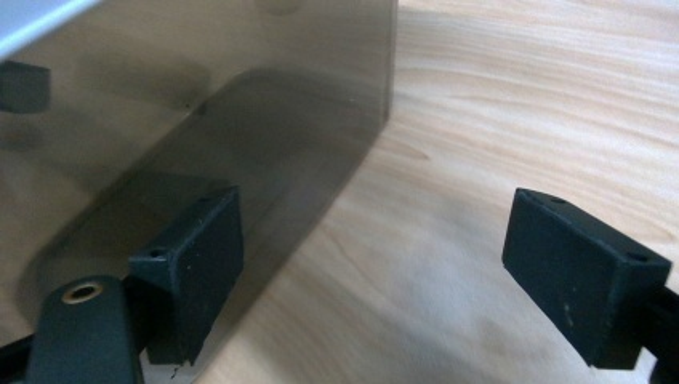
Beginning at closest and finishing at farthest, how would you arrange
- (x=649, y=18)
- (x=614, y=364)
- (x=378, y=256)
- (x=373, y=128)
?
(x=614, y=364)
(x=378, y=256)
(x=373, y=128)
(x=649, y=18)

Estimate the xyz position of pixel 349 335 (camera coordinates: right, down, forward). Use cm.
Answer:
(0.4, 5.4, 13.0)

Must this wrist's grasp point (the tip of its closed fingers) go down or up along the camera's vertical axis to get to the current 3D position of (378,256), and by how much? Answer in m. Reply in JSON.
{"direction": "down", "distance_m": 0.021}

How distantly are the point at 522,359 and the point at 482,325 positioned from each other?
0.015 m

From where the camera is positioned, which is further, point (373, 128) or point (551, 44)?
point (551, 44)

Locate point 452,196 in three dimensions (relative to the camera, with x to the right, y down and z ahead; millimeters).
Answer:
(51, 2, 158)

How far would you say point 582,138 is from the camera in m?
0.164

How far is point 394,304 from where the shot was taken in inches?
5.28

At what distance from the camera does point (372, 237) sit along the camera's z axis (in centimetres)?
15.3

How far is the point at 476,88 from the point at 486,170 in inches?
2.30

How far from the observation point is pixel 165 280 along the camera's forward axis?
0.062m

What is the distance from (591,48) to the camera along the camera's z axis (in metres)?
0.198

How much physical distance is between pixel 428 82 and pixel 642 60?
0.113 m

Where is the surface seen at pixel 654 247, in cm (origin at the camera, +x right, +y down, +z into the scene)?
(11.9, 2.1, 13.0)

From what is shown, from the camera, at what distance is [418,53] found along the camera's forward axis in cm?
22.3

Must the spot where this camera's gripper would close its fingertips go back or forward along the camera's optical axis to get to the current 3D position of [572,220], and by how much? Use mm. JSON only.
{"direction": "back", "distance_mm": 37}

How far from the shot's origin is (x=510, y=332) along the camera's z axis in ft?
0.399

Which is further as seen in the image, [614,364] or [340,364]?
[340,364]

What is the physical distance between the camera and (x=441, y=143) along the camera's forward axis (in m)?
0.177

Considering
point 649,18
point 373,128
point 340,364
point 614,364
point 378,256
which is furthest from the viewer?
point 649,18

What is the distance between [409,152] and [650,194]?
101mm

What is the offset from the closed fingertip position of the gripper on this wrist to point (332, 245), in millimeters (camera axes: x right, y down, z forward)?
(-12, 17, 41)

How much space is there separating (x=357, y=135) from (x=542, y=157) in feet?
0.285

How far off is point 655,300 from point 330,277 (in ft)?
0.341

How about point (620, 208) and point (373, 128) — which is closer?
point (620, 208)

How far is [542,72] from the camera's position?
19.4 centimetres

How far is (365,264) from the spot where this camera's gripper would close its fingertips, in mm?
41
